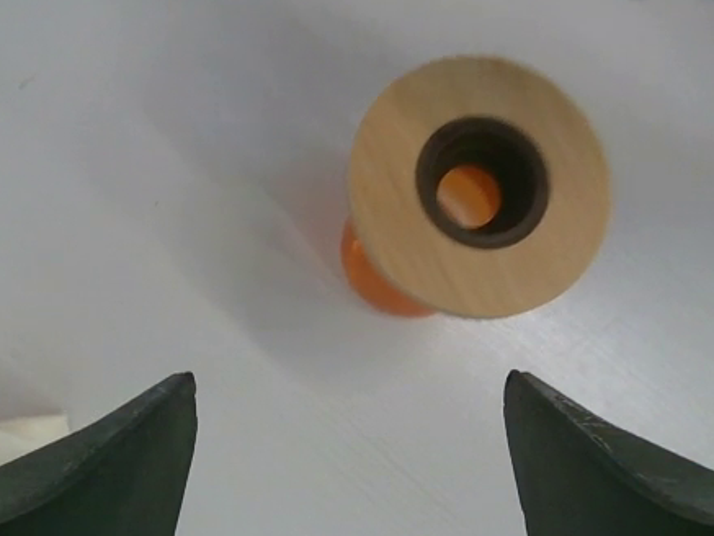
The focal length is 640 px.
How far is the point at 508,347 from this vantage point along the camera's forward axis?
1.365ft

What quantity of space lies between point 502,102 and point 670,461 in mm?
229

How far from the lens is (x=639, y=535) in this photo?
0.078 metres

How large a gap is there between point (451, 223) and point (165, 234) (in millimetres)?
201

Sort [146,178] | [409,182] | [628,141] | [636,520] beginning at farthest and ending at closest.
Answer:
[628,141] > [146,178] > [409,182] > [636,520]

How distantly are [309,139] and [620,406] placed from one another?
0.889ft

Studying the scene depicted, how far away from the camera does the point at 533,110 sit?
297 mm

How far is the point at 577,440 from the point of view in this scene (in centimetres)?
10.0

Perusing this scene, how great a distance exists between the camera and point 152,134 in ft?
1.358

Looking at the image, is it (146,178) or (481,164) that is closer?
(481,164)

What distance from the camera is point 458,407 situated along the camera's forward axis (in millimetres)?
404

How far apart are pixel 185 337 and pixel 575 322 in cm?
25.5

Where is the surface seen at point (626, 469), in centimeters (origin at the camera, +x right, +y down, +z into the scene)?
(3.8, 2.8, 8.8)

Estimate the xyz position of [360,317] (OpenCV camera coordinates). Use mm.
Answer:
(2, 32, 408)

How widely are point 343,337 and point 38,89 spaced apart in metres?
0.250

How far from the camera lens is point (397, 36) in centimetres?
44.9

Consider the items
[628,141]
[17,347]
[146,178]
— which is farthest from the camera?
[628,141]

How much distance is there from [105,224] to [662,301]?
1.221 feet

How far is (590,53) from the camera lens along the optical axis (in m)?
0.466

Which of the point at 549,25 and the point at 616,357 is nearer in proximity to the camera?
the point at 616,357

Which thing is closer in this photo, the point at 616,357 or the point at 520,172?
the point at 520,172

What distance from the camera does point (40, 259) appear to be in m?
0.390

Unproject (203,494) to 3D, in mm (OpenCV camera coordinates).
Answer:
(-92, 136, 375)
